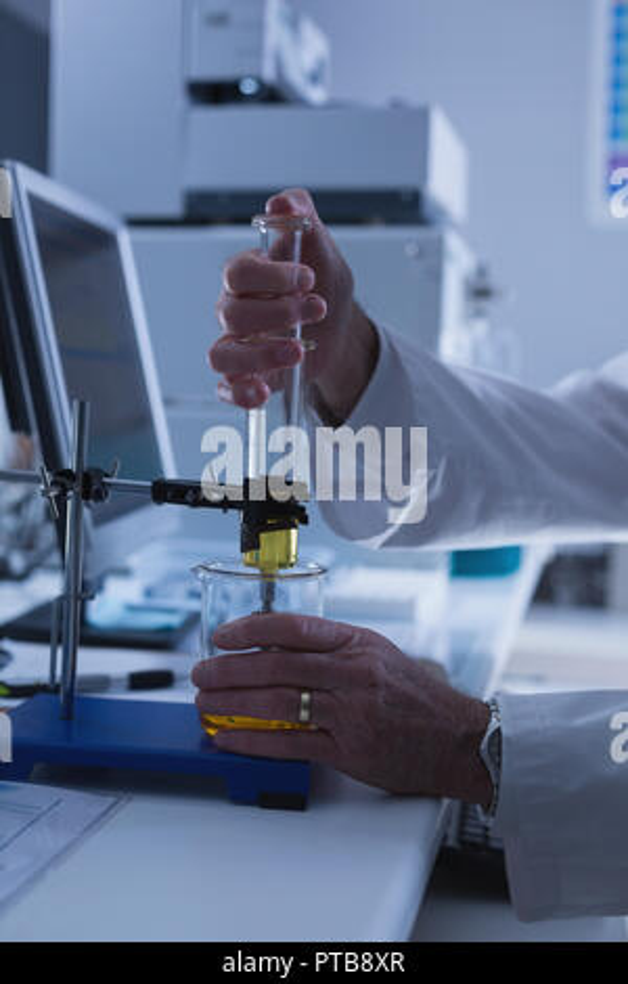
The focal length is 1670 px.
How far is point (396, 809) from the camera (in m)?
0.987
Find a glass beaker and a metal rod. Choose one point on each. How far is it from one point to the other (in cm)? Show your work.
Glass beaker: at (245, 601), depth ≈ 101.6 cm
Metal rod: at (74, 560), depth ≈ 105.1 cm
Gap across the image ≈ 11.2 cm
Depth gap = 105.1 − 101.6 = 3.5 cm
Straight-line distance = √(gap across the image² + depth gap²) = √(11.2² + 3.5²) = 11.7 cm
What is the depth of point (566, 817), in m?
1.006
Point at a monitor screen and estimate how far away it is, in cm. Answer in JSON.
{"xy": [97, 342], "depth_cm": 132.1}
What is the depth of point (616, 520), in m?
1.404
